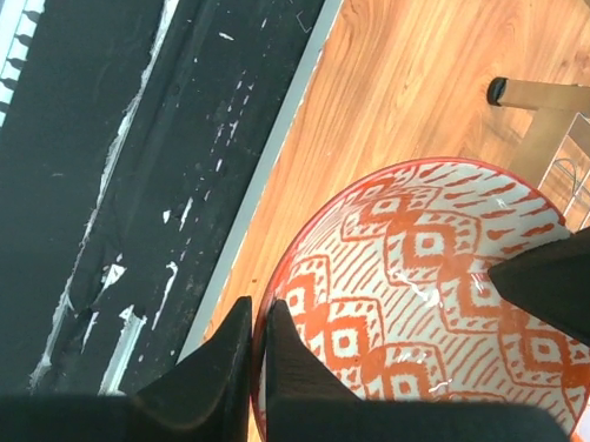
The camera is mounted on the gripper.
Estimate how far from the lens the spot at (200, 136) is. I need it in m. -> Approximately 0.288 meters.
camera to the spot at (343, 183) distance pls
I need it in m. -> Roughly 0.362 meters from the viewpoint.
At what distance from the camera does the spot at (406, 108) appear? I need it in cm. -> Roughly 37.4 centimeters.
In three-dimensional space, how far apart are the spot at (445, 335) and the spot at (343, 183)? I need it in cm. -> Roughly 18.4 centimeters in a straight line.
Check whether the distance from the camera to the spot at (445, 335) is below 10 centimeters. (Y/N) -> N.
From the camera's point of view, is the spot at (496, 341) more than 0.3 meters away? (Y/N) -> N.
